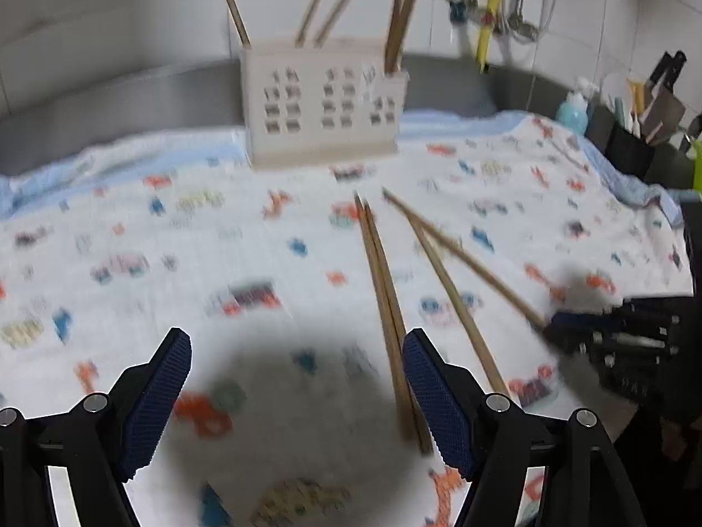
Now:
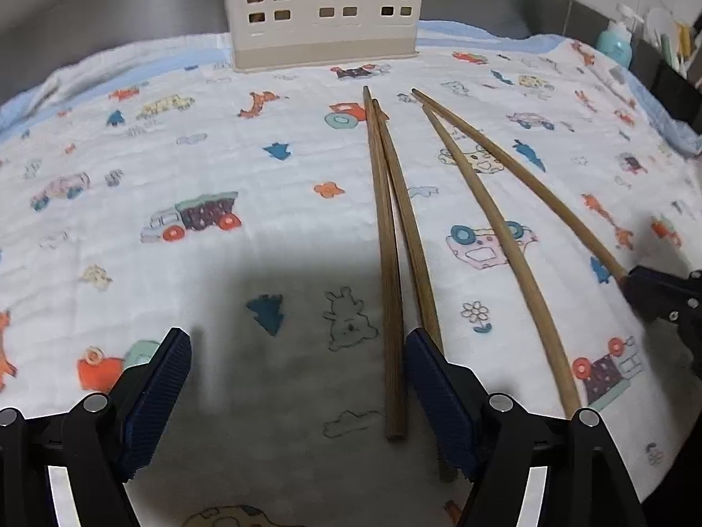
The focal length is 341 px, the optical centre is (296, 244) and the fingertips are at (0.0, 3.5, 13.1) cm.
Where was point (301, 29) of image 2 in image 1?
[308, 136]
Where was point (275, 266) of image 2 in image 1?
[308, 332]
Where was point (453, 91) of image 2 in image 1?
[426, 189]
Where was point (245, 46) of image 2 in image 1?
[261, 149]
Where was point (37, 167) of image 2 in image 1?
[88, 242]
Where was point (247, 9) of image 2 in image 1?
[265, 119]
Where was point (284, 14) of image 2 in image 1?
[294, 125]
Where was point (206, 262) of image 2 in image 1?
[260, 330]
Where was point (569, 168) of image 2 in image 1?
[516, 246]
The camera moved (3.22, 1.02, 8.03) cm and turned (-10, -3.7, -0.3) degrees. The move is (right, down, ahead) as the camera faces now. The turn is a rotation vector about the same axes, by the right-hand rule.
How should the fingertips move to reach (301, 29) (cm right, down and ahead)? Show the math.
In image 1: (308, 136)
Lens distortion: too large to triangulate
Estimated depth ≈ 26.1 cm
Right of the camera ≈ 0.5 cm
Down from the camera ≈ -19.2 cm
From the fingertips = (right, down, depth) - fingertips = (0.5, -19.2, 26.1) - (0.0, 3.5, 13.1) = (0.5, -22.7, 13.0) cm
Would closing now pinch that exact spot? no
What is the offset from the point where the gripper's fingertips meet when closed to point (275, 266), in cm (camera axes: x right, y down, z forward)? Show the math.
In image 1: (308, 332)
Lens distortion: small
Without the rotation = (308, 332) rotated by (10, 3.7, 0.3) degrees = (329, 271)
Parallax in x = 329 - 275 = 54 px
Pixels from centre = 329 - 296 = 33 px
Depth = (focal length * move right - pixels from centre * move ahead) / parallax = (341 * 3.22 - 33 * 8.03) / 54 = (1098.02 - 264.99) / 54 = 833.03 / 54 = 15.4 cm
Right of the camera = (x - centre x) * depth / focal length = (275 - 296) * 15.4 / 341 = -0.9 cm
Down from the camera = (y - centre y) * depth / focal length = (266 - 244) * 15.4 / 341 = 1.0 cm
From the fingertips = (right, down, depth) - fingertips = (-0.9, 1.0, 15.4) - (0.0, 3.5, 13.1) = (-0.9, -2.5, 2.3) cm
Would closing now pinch that exact spot? no
